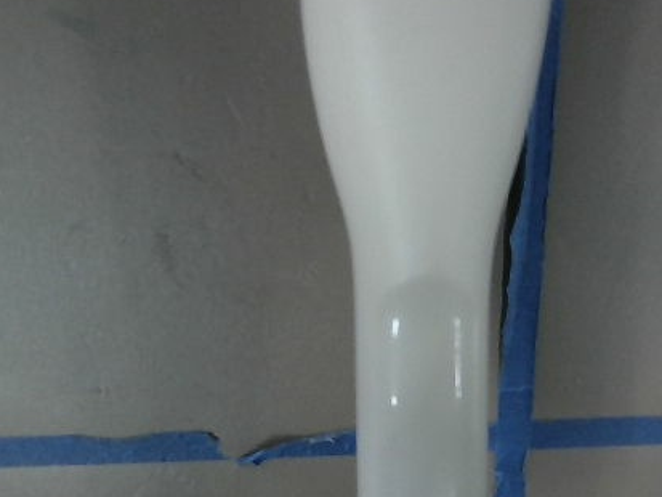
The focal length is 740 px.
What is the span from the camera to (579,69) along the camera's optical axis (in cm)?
17.5

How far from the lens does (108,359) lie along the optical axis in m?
0.201

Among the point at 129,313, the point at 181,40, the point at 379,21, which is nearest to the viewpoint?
the point at 379,21

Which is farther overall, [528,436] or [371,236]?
[528,436]

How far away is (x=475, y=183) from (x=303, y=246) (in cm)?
7.2

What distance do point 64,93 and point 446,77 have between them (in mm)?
99

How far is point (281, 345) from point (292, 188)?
4.3 centimetres

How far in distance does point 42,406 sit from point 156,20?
0.108 metres

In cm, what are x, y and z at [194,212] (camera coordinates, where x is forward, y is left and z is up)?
(18.7, 3.4, 0.9)

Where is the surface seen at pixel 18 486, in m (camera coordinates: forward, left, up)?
(0.214, 0.090, -0.069)

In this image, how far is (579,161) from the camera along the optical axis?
0.183 metres

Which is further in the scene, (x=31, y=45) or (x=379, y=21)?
(x=31, y=45)

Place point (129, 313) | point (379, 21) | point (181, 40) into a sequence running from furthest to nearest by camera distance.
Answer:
point (129, 313) > point (181, 40) > point (379, 21)

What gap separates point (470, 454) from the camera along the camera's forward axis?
0.129 m

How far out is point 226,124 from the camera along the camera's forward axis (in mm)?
180

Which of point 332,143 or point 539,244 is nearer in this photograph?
point 332,143

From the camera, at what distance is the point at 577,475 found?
0.213 metres

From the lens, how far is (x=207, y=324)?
197 millimetres

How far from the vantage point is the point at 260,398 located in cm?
20.5

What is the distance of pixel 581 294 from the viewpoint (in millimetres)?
194

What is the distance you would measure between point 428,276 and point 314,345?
79mm

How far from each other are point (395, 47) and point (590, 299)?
0.104 meters

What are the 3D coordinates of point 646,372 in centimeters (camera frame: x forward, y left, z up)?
(20.2, -8.8, -3.4)
